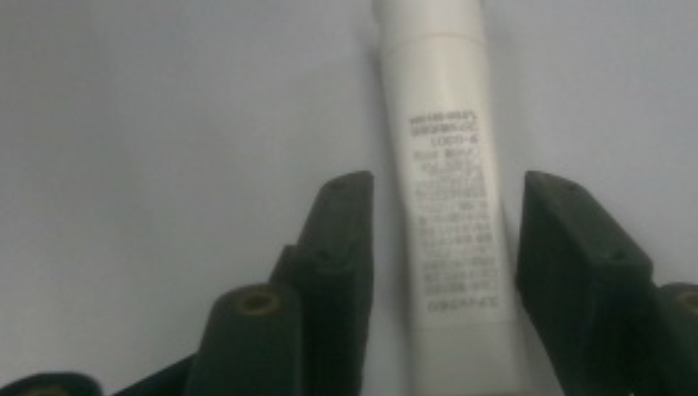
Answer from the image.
> Of the two, the spot at pixel <21, 18> and the spot at pixel <691, 8>, which one is farther back?
spot at pixel <21, 18>
> Of the two, the spot at pixel <58, 288> and the spot at pixel <488, 159>, which one is farther back?
spot at pixel <58, 288>
> Of the two, the spot at pixel <107, 191> and the spot at pixel <466, 352>, which one is farther back?
spot at pixel <107, 191>
> please estimate depth for the spot at pixel <459, 139>
Answer in inches.
4.1
> What distance separates the spot at pixel <107, 191> from the spot at pixel <58, 288>? Answer in inches.
1.0
